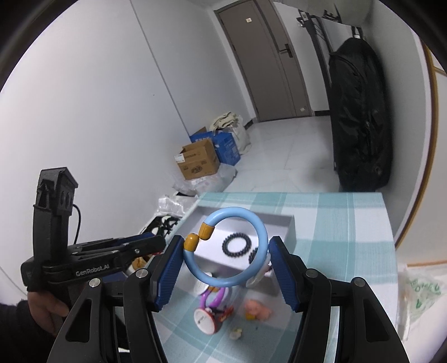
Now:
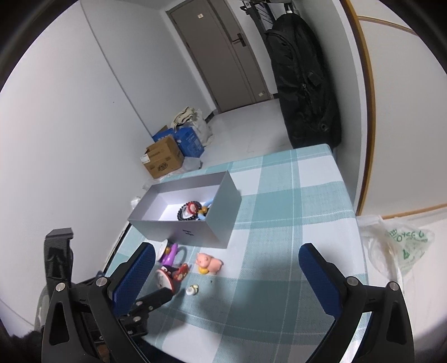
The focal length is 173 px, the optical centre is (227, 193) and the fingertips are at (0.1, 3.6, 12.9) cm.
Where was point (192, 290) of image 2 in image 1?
[236, 335]
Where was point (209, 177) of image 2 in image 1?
[274, 217]
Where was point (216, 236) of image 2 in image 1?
[274, 288]
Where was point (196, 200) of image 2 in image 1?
[245, 233]
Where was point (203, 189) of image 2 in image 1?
[261, 226]
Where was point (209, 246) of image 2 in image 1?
[258, 290]
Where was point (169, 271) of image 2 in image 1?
[213, 312]
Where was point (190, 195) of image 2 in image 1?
[241, 227]
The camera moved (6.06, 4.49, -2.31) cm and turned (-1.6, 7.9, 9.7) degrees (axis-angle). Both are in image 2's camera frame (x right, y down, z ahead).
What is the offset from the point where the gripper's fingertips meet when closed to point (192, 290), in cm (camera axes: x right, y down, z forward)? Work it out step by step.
Same point in image 1: (236, 335)
Lens distortion: too large to triangulate
Depth ~ 18.7 cm
Right of the camera ~ -4.3 cm
Down from the camera ~ 12.0 cm
From the fingertips = (right, down, depth) - fingertips = (-4.3, 12.0, 18.7) - (0.1, 3.6, 12.9) = (-4.4, 8.4, 5.8) cm
Would the fingertips close on that exact spot? no
